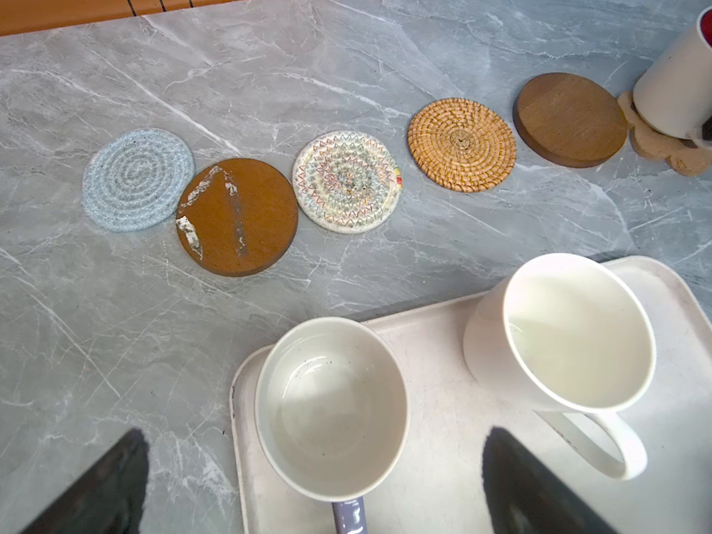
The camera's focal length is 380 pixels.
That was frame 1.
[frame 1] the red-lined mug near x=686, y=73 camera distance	13 in.
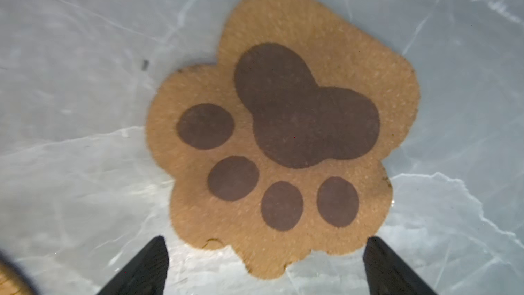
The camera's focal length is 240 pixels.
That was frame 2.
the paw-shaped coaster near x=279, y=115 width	4 in.
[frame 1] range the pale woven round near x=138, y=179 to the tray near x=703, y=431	20 in.
